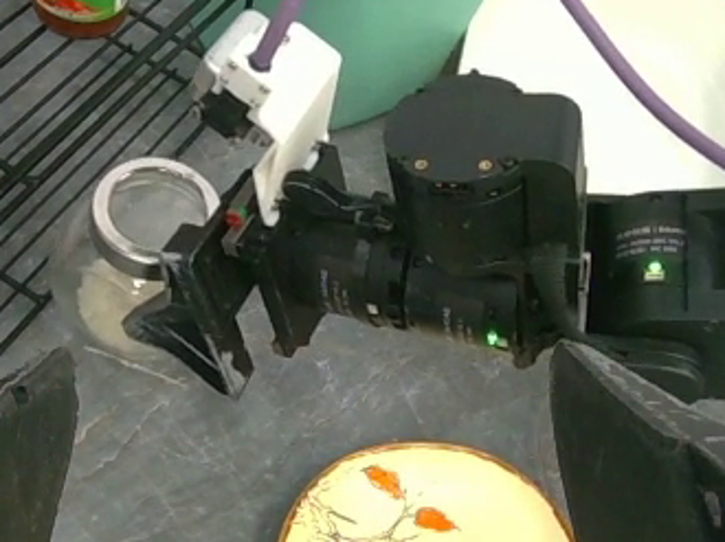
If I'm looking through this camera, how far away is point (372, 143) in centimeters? 69.0 cm
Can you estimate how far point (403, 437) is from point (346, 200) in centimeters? 24.1 cm
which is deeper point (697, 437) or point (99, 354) point (99, 354)
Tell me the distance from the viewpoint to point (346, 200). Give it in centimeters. 37.5 cm
